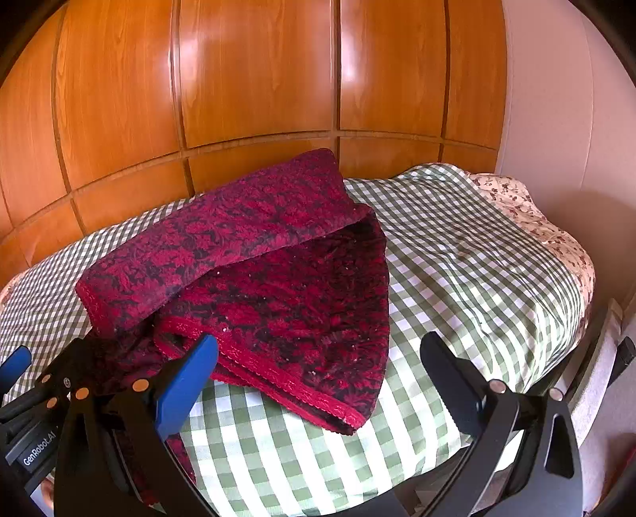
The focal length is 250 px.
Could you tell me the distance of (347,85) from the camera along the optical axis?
0.510 meters

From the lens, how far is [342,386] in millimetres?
173

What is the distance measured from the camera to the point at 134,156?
0.452 metres

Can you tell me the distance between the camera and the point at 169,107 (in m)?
0.416

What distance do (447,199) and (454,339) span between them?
46.4 centimetres

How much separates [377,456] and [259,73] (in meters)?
0.703

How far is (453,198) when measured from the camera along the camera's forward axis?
0.580 meters

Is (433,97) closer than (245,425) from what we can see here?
No

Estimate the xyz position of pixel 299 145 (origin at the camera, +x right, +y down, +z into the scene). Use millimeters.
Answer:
(-40, -308, 587)

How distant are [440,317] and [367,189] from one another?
1.317 ft

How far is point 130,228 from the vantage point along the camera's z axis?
18.66 inches

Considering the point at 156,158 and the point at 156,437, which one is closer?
the point at 156,437

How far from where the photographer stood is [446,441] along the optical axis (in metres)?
0.168

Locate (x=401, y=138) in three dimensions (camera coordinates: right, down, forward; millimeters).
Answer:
(262, -380, 645)

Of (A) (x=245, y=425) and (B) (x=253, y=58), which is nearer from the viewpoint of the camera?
(A) (x=245, y=425)

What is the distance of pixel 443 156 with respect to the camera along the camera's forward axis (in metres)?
0.715

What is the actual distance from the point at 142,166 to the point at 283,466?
67.5 cm

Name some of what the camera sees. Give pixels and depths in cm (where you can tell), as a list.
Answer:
- checked bed (457, 255): 38.2 cm
- red garment (254, 263)
